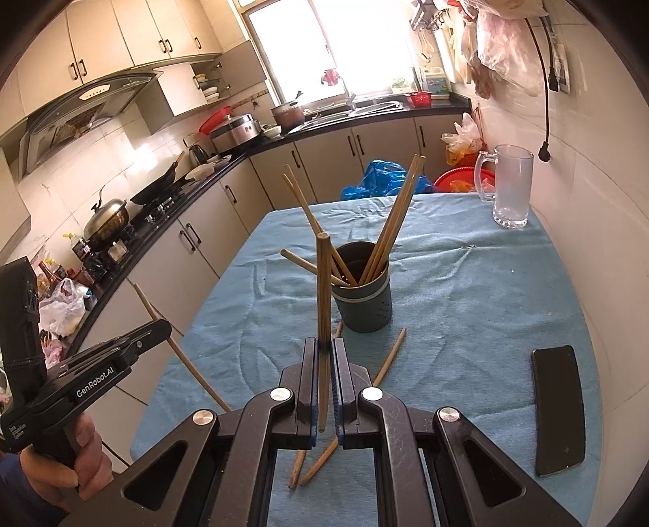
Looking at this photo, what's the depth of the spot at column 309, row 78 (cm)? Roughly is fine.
Maybe 149 cm.
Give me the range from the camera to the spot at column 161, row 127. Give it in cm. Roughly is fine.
It's about 119 cm away.
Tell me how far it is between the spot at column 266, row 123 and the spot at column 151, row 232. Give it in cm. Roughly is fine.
Roughly 142 cm.
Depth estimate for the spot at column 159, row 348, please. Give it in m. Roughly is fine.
I'd estimate 0.91 m.
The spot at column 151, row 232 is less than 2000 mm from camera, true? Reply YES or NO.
YES
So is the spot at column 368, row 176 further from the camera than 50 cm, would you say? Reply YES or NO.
YES
